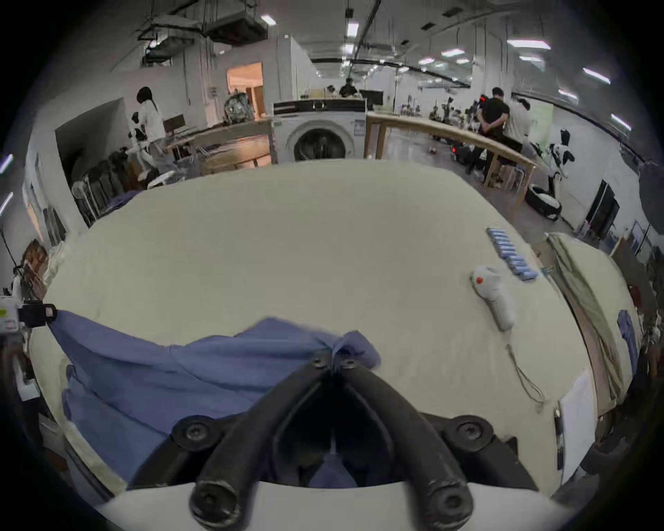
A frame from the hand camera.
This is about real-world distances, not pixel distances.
Prompt: What distance separates the spot at pixel <252, 325> from the spot at pixel <448, 135>?
Response: 155 cm

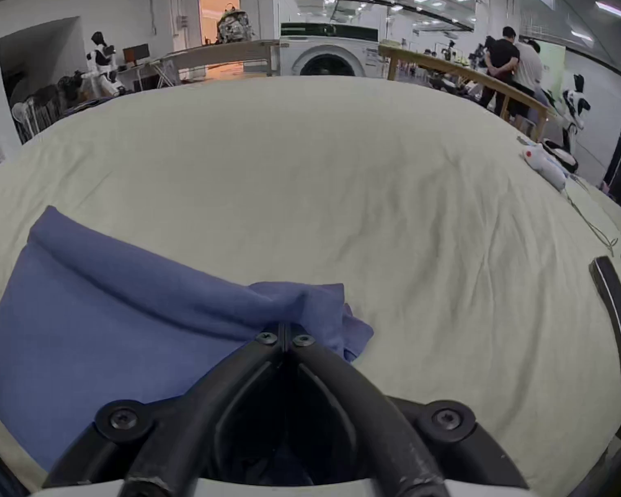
Prompt: What distance separates the spot at pixel <286, 45> from the spot at pixel <424, 101>?
Response: 98 cm

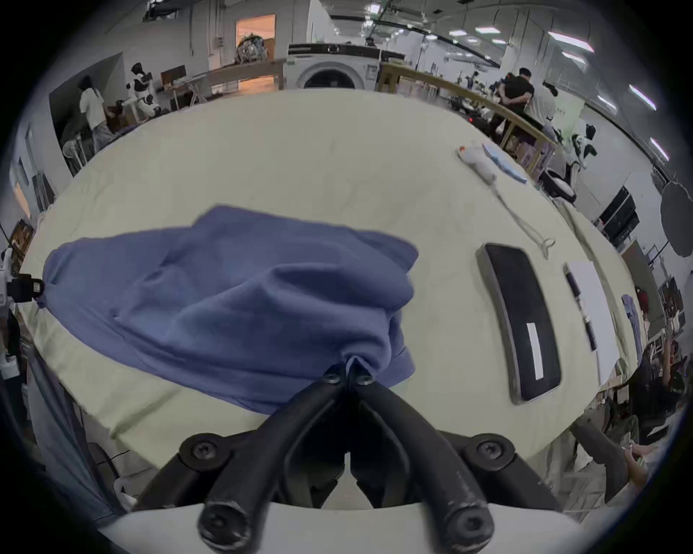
Prompt: What distance separates the spot at pixel <476, 328> from the spot at pixel <404, 132>?
Response: 42 cm

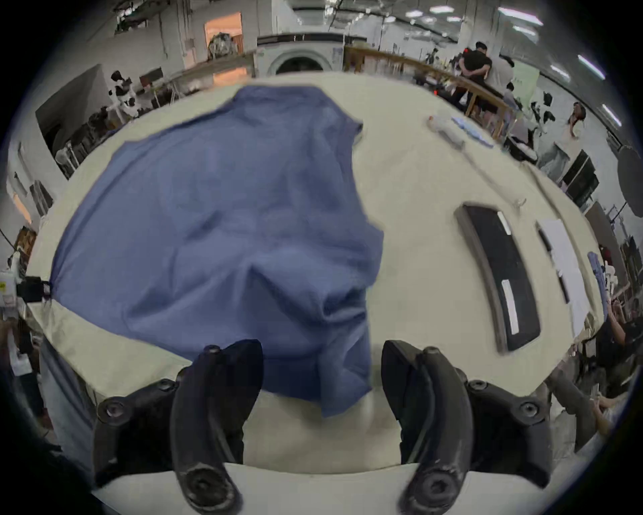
Prompt: What distance separates the spot at pixel <365, 146> from the spot at pixel <297, 249>?
Response: 18 cm

